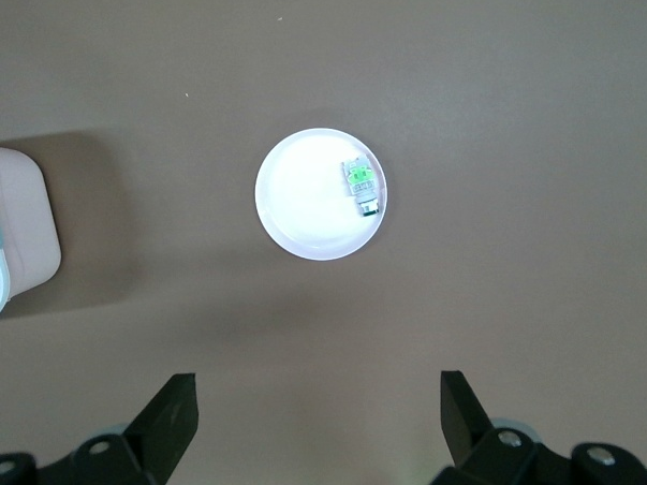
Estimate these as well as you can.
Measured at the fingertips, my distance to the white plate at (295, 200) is 45 centimetres.
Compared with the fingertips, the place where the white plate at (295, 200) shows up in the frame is higher.
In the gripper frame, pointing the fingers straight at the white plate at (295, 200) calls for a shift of 6 centimetres to the left and 5 centimetres up.
